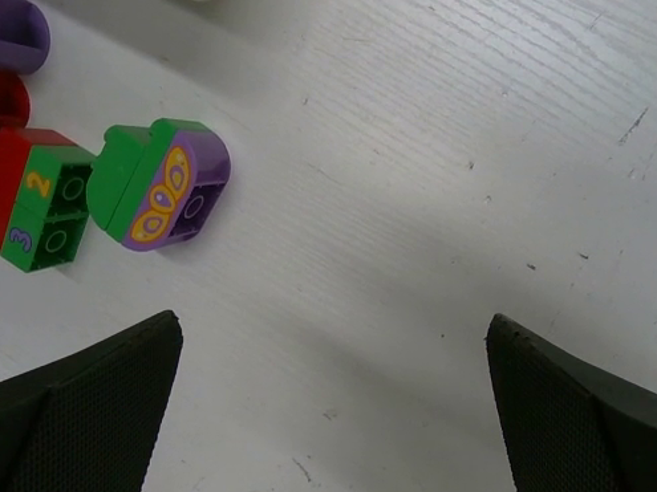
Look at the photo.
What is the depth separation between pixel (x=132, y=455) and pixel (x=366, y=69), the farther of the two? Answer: About 11.6 centimeters
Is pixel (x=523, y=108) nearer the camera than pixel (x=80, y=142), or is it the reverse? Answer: Pixel (x=523, y=108)
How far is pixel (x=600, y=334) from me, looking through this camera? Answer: About 22.2 centimeters
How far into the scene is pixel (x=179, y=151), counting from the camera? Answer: About 23.5 centimeters
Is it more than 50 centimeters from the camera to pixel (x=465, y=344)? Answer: No
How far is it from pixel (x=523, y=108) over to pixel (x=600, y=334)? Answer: About 10.5 centimeters
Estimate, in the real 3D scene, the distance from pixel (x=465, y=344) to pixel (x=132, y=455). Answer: About 16.4 centimeters
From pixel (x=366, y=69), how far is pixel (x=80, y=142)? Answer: About 16.1 centimeters
